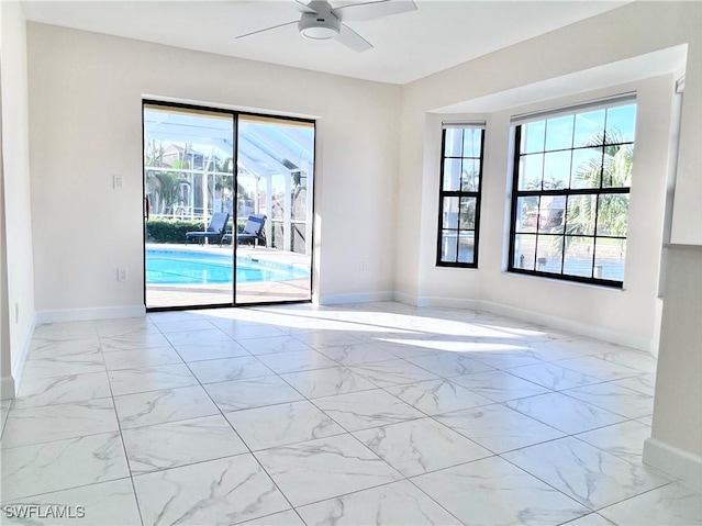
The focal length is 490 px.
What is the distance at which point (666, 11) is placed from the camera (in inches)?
134

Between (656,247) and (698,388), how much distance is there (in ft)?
7.95

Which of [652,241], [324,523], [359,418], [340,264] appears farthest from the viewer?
[340,264]

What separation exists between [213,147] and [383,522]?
18.7ft

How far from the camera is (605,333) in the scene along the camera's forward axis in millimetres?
4400

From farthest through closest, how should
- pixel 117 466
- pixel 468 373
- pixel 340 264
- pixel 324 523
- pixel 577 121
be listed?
pixel 340 264, pixel 577 121, pixel 468 373, pixel 117 466, pixel 324 523

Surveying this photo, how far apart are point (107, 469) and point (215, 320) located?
9.52 feet

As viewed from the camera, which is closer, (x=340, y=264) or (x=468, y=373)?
(x=468, y=373)

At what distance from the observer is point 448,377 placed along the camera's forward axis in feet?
10.8

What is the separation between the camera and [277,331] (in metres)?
4.48

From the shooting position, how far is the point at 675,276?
6.85 ft

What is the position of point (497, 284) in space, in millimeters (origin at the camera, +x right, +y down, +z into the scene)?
(1658, 249, 5560)

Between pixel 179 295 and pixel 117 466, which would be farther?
pixel 179 295

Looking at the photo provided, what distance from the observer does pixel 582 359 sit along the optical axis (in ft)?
12.5

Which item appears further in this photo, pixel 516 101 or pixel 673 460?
pixel 516 101

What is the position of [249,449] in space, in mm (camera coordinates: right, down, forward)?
(-453, 837, 2200)

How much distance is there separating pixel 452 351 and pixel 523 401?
106 cm

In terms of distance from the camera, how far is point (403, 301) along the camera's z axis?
609cm

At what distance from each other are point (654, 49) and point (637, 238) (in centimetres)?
150

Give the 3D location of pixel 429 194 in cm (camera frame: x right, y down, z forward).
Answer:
(92, -81, 581)

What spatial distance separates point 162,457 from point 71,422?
26.1 inches

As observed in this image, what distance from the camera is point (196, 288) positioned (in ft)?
21.9

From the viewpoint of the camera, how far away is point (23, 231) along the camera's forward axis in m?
3.77
